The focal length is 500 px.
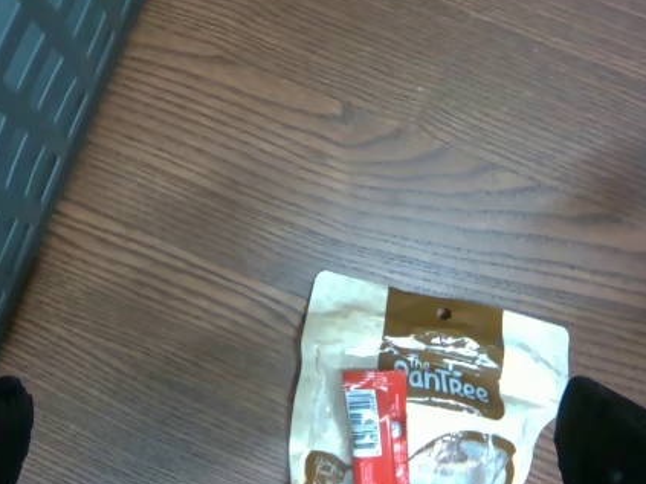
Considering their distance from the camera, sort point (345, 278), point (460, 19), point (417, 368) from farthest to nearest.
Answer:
point (460, 19) > point (345, 278) > point (417, 368)

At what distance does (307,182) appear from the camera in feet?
0.994

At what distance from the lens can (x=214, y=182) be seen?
297 mm

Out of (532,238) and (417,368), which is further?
(532,238)

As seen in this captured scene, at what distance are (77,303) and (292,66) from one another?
195 millimetres

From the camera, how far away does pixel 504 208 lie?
315 millimetres

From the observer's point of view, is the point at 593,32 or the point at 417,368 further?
the point at 593,32

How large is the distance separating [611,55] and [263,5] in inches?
9.03

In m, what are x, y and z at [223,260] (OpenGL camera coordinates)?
(-0.060, -0.011, -0.293)

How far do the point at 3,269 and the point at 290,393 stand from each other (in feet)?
0.553

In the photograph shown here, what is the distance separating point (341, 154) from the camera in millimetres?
307

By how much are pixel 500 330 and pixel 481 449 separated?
0.066 m

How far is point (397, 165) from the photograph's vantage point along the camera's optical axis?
31.0 centimetres

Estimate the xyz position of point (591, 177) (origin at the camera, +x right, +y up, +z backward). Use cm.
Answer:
(16.8, 4.1, -32.3)

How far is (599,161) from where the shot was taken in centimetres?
32.5

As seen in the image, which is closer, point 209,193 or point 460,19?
point 209,193

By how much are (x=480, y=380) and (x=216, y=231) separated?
0.565 feet

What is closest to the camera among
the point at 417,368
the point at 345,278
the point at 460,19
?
the point at 417,368

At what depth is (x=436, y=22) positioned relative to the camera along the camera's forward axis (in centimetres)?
32.3

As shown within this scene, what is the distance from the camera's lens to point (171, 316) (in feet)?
0.941

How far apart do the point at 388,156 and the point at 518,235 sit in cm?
9.3

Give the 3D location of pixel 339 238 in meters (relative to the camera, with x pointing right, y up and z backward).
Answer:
(0.009, 0.002, -0.302)

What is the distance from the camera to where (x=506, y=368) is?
287 mm
